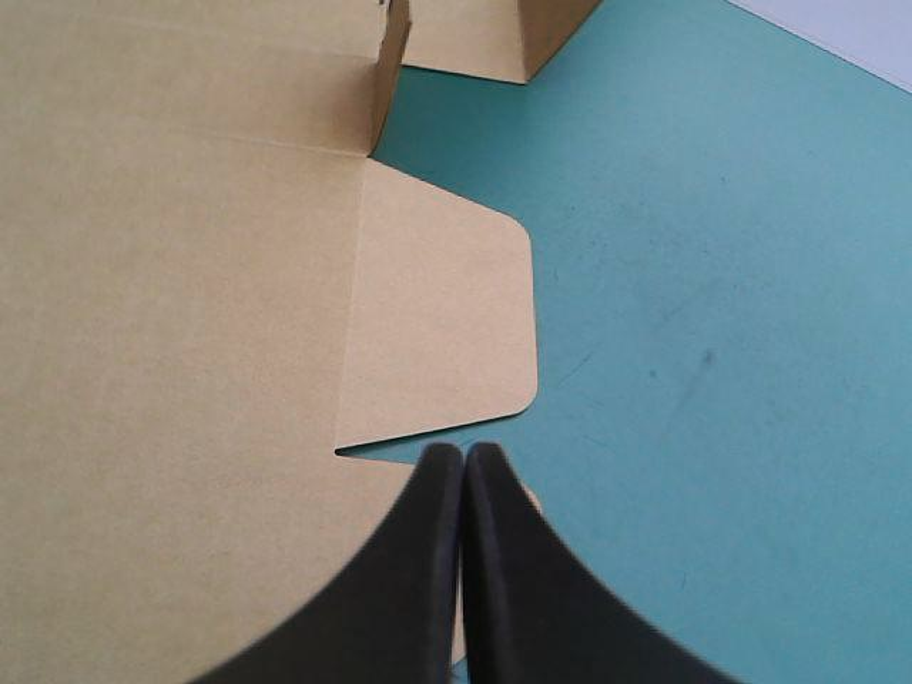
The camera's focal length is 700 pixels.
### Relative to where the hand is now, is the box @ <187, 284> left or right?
left

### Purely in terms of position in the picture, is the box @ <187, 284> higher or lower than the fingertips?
higher

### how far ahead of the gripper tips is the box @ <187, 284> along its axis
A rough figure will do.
23cm

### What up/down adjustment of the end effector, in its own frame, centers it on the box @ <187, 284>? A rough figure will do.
4cm down

